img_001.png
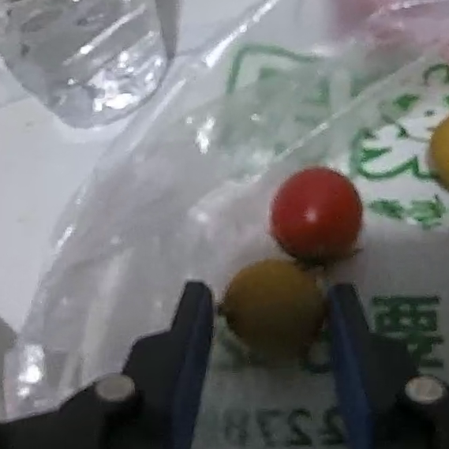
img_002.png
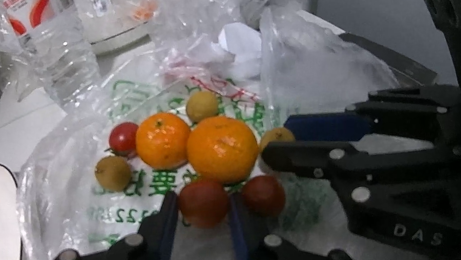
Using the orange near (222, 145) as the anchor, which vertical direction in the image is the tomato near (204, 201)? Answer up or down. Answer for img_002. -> Down
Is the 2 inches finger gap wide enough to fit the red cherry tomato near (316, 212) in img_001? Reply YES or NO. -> YES
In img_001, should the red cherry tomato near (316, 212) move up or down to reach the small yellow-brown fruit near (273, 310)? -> Down
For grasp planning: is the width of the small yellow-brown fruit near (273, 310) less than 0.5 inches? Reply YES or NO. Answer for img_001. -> NO
